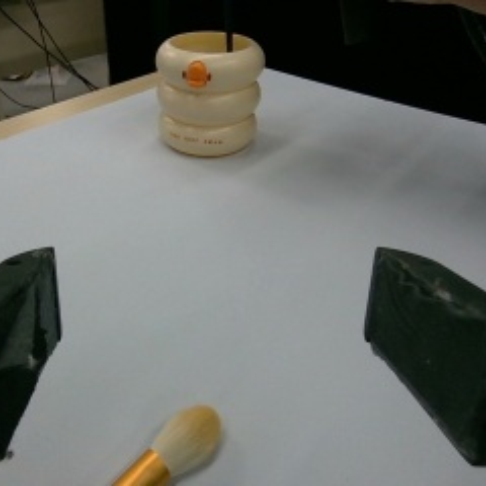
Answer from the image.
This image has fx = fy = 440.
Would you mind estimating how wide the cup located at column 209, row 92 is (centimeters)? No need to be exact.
I'd put it at 10 centimeters.
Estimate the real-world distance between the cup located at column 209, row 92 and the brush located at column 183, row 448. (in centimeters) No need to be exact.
They're about 30 centimeters apart.
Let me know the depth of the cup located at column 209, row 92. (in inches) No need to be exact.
Depth: 16 inches.
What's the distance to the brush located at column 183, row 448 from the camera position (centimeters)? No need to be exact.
20 centimeters, roughly.
